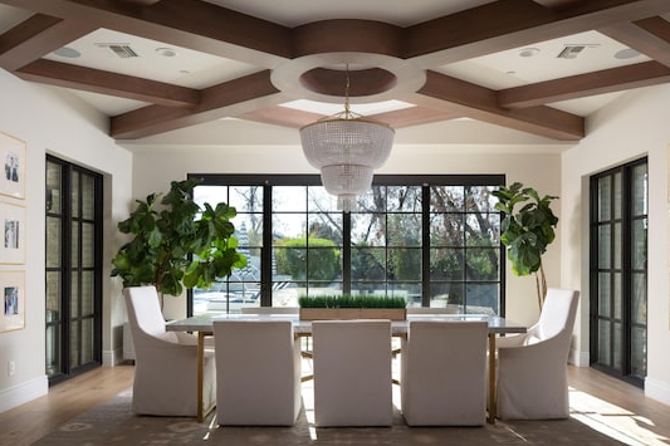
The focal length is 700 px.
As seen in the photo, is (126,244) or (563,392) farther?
(126,244)

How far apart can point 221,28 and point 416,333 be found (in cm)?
238

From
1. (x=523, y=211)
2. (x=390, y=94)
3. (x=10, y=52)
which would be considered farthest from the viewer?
(x=523, y=211)

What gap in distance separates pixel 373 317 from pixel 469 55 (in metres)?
2.13

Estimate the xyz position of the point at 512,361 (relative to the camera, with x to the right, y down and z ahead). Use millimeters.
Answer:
(1280, 998, 5032)

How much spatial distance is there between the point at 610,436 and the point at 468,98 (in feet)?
10.00

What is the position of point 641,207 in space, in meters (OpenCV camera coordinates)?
(2.89, -0.14, 6.52)

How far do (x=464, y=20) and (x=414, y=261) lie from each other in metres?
4.43

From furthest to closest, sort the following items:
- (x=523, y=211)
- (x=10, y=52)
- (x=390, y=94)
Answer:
1. (x=523, y=211)
2. (x=390, y=94)
3. (x=10, y=52)

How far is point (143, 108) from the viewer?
7.24m

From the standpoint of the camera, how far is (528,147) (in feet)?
26.3

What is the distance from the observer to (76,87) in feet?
18.9

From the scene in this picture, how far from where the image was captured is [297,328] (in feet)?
16.5

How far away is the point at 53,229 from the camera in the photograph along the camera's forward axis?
666 cm

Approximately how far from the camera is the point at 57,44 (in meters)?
4.67

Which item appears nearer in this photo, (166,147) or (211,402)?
(211,402)

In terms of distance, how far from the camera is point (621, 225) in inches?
271

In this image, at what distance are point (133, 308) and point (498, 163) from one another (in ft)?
16.4

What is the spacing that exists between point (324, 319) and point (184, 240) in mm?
2880

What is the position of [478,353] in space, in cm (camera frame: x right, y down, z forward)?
(98, 89, 476)

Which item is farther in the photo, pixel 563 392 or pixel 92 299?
pixel 92 299

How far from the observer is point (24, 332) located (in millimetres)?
5737

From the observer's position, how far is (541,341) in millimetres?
5268
